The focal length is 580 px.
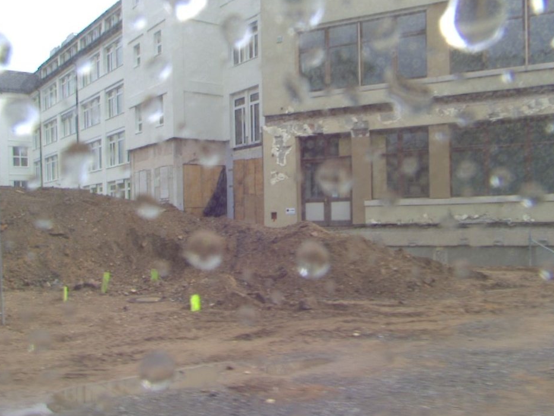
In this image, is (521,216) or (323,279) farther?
(521,216)

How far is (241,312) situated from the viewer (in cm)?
954

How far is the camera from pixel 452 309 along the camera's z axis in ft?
32.2

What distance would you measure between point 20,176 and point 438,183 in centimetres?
6225

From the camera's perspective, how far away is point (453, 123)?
70.0 ft

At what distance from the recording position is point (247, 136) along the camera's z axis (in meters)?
34.8

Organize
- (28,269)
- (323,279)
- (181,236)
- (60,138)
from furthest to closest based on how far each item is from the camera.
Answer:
(60,138) > (181,236) > (28,269) > (323,279)

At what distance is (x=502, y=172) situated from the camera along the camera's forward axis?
1255 inches

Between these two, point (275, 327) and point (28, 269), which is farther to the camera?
point (28, 269)

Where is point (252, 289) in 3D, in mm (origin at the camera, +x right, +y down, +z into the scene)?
(-513, 1596, 11766)

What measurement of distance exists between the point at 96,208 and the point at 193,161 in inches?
813

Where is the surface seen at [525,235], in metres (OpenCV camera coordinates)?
(8.47, 0.90, 20.30)

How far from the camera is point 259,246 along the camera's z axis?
42.6ft

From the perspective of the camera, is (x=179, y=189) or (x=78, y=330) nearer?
(x=78, y=330)

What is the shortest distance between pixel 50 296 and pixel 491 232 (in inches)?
608

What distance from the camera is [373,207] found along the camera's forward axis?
22431 millimetres

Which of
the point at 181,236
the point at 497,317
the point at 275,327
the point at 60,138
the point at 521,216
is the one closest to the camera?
the point at 275,327

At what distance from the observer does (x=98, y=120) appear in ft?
179

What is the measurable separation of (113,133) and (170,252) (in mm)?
39591

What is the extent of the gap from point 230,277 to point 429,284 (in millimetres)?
3989

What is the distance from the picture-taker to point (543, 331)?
319 inches

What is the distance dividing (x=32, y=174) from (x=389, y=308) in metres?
70.3

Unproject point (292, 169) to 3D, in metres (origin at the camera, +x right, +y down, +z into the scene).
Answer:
(0.62, -1.50, 23.84)
